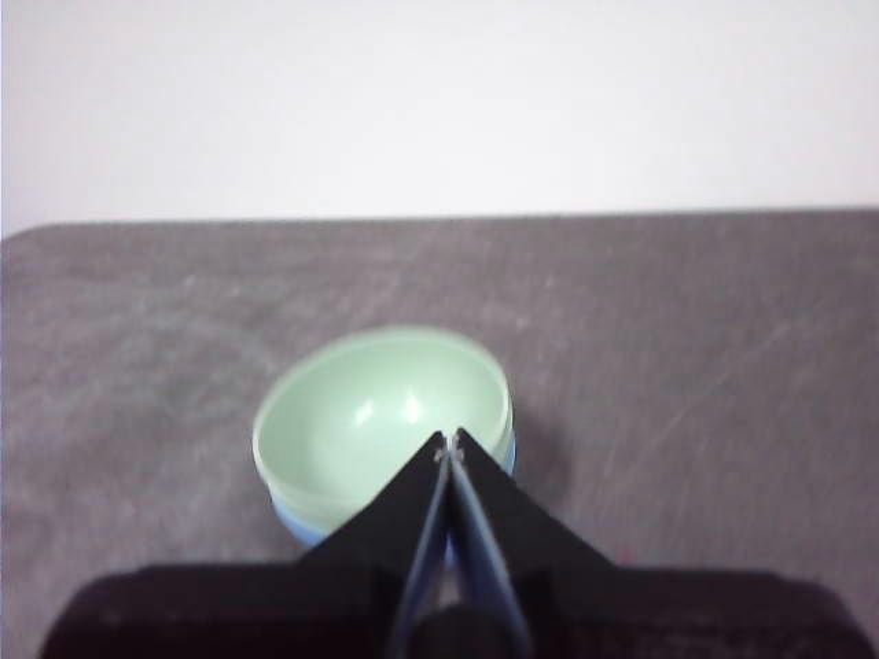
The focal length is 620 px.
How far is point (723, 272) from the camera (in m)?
0.598
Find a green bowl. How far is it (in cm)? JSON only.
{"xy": [359, 405], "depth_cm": 39.6}
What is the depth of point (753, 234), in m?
0.665
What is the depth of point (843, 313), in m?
0.513
